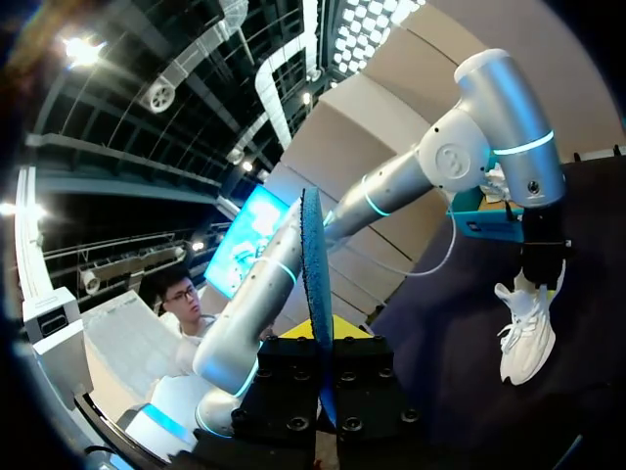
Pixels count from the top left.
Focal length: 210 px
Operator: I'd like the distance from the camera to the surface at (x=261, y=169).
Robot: Approximately 23.9 ft.
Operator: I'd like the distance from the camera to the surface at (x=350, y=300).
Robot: Approximately 6.8 ft.
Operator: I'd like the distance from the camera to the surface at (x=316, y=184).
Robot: Approximately 6.2 ft.
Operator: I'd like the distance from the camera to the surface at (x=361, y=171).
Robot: Approximately 5.7 ft.
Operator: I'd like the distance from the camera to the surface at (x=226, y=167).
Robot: Approximately 21.6 ft.
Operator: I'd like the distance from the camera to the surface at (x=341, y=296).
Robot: Approximately 6.8 ft.
